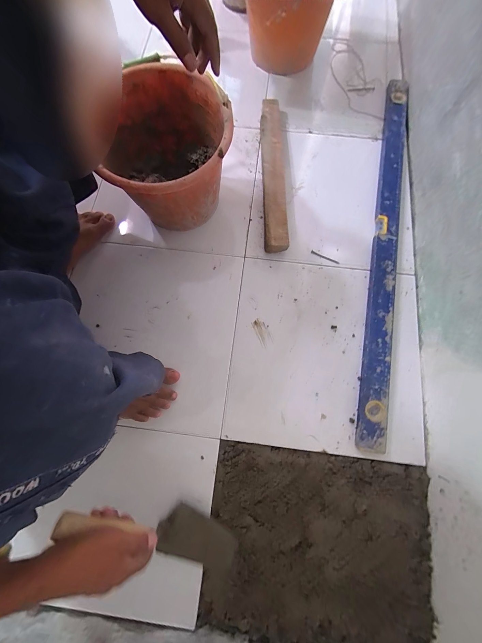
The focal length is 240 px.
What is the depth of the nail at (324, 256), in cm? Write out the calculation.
Endpoints: (310, 251), (339, 264)
Physical span ≈ 7.4 cm
Span in pixels = √((339 - 310)² + (264 - 251)²) = 32 px
Distance = focal length · physical span / span in pixels = 240 · 7.4 / 32 = 55.5 cm
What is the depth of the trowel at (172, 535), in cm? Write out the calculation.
Endpoints: (62, 513), (236, 546)
Physical span ≈ 28.2 cm
Span in pixels = √((236 - 62)² + (546 - 513)²) = 177 px
Distance = focal length · physical span / span in pixels = 240 · 28.2 / 177 = 38.2 cm
